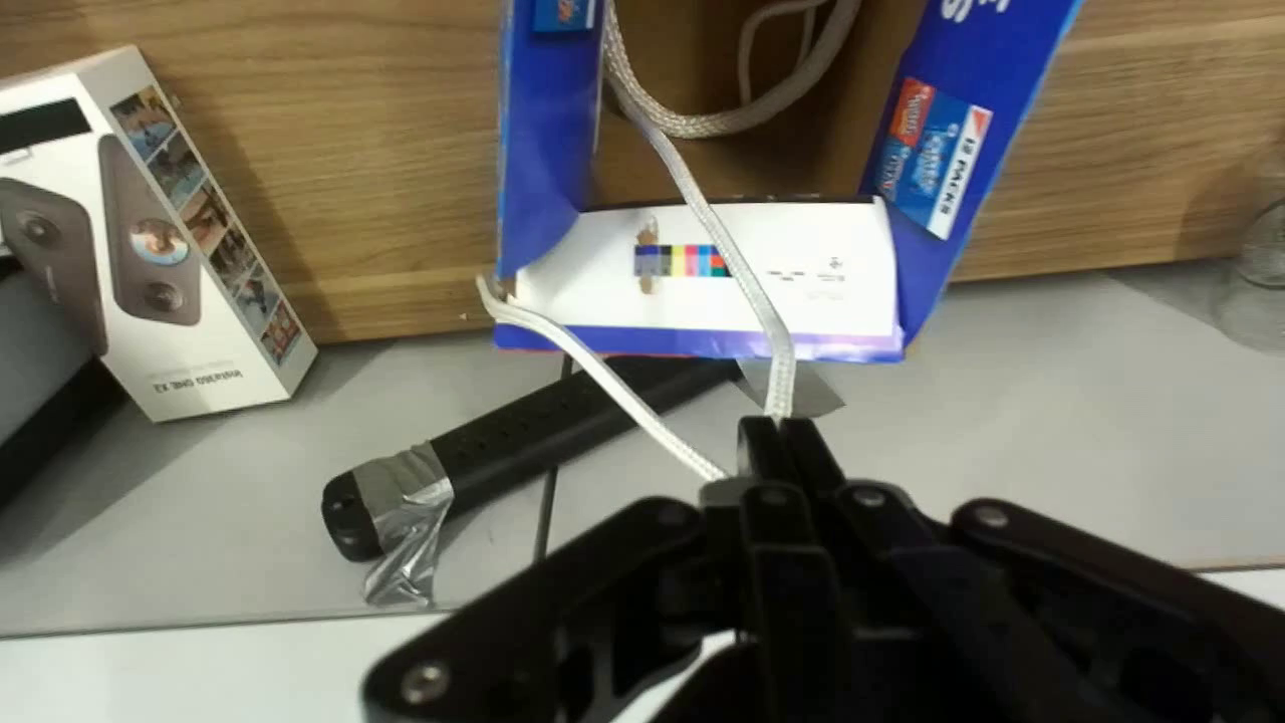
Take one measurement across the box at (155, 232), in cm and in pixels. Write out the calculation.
Real span: about 12.5 cm
Opposite edges: (50, 296), (222, 192)
Apparent span = sqrt((222 - 50)^2 + (296 - 192)^2) = 201 px
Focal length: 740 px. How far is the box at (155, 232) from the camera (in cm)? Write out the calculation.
Distance from the camera = focal length * real span / apparent span = 740 * 12.5 / 201 = 46.0 cm
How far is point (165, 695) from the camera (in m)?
0.370
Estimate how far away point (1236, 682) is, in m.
0.091
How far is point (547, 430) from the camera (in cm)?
45.1
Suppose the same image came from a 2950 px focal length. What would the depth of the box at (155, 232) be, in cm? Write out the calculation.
Distance from the camera = focal length * real span / apparent span = 2950 * 12.5 / 201 = 183.5 cm
